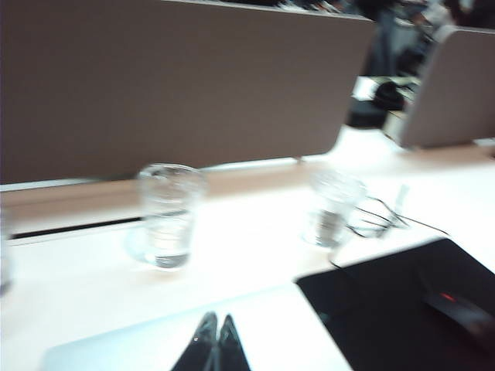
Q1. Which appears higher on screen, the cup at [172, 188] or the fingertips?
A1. the cup at [172, 188]

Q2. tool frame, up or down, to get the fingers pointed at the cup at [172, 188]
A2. down

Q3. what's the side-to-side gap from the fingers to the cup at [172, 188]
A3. 0.104 meters left

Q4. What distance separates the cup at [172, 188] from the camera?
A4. ~0.472 meters

